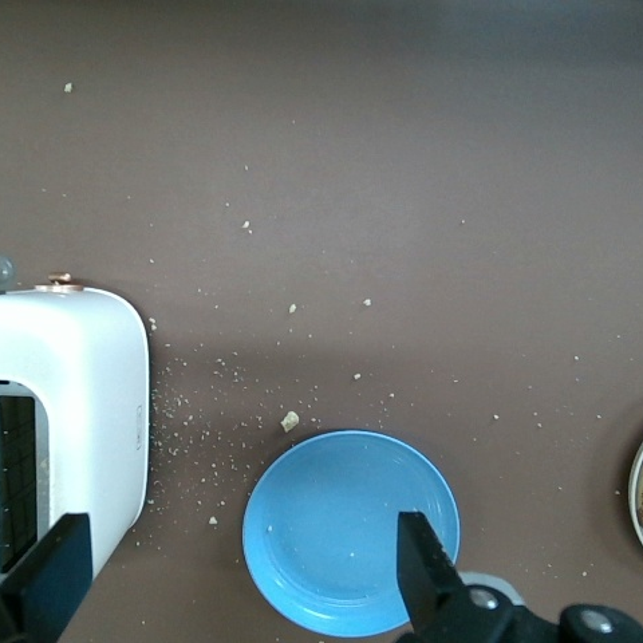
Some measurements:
Operator: To line up the gripper with the toaster, which way, left or right, should the toaster be moved in the camera's view?
Robot: Right.
Operator: Moving the toaster away from the photo's centre by pulling: which side is the puller on, left or right?
Robot: Left.
